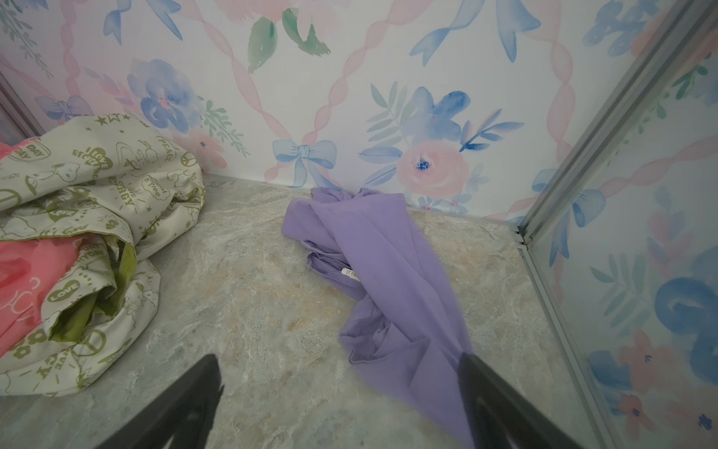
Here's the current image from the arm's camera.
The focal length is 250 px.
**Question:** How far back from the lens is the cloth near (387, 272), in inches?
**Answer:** 14.4

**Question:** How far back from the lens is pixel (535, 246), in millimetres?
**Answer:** 538

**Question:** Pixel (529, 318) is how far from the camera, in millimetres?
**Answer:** 384

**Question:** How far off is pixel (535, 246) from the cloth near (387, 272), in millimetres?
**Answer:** 391

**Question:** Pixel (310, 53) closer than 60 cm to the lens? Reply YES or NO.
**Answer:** YES.

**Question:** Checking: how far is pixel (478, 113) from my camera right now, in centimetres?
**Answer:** 43.7

